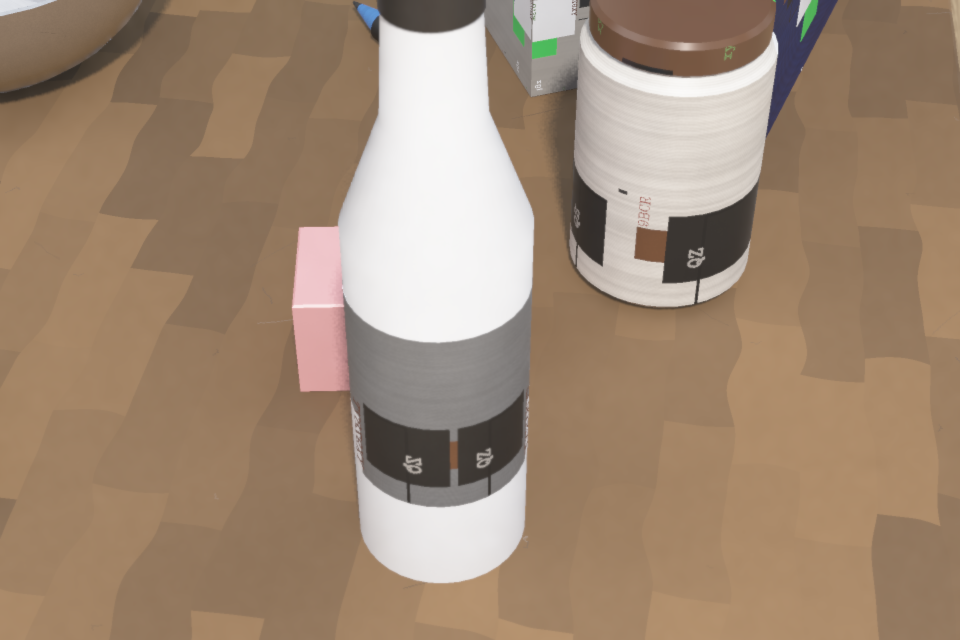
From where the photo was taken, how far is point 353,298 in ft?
1.618

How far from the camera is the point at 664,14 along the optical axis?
59.8 centimetres

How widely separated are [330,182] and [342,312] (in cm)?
14.3

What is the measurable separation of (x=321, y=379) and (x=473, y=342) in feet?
0.501

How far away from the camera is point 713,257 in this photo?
0.651 metres

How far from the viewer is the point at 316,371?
626 mm

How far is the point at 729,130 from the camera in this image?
609mm

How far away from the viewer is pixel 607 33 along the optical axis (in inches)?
23.52

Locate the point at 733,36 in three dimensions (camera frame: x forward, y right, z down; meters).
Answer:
(0.587, 0.092, -0.103)

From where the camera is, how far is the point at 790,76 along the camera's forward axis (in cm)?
77.6

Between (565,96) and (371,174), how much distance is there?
1.091 ft

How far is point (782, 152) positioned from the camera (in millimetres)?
752

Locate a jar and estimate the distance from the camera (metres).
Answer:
(669, 145), 0.609 metres

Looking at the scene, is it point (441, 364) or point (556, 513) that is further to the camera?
point (556, 513)

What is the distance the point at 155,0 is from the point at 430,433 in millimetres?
425

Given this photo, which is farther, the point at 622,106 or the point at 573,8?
the point at 573,8

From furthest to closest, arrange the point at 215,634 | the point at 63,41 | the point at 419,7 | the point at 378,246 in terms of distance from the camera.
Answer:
the point at 63,41, the point at 215,634, the point at 378,246, the point at 419,7

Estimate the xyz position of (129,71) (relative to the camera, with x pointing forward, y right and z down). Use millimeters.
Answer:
(802, -174, -124)
